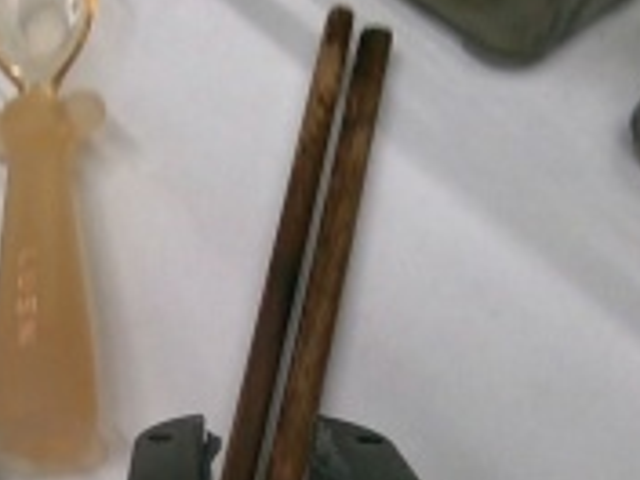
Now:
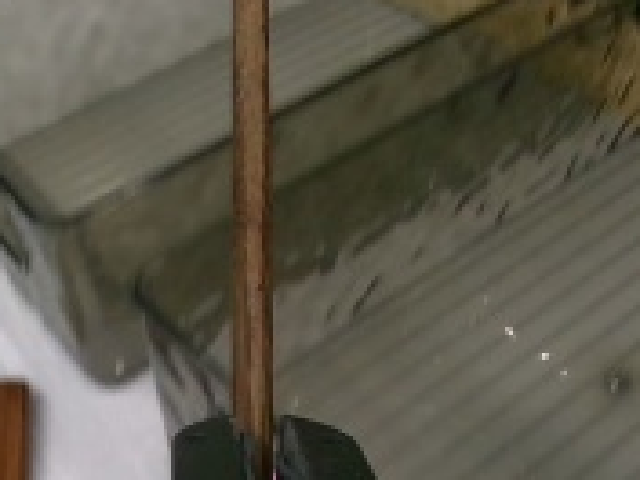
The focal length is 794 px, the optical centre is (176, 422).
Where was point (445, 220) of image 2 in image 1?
out of view
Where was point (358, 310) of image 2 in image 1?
out of view
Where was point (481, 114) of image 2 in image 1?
out of view
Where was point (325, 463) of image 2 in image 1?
on the gripper
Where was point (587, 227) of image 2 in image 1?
out of view
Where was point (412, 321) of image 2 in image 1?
out of view
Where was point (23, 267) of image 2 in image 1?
out of view
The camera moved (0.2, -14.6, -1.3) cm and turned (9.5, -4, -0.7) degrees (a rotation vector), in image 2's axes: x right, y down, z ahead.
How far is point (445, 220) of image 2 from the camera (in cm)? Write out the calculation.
In image 1: out of view, so can't triangulate
Estimated depth ≈ 27.4 cm
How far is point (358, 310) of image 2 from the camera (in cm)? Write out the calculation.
In image 1: out of view, so can't triangulate
Estimated depth ≈ 28.0 cm
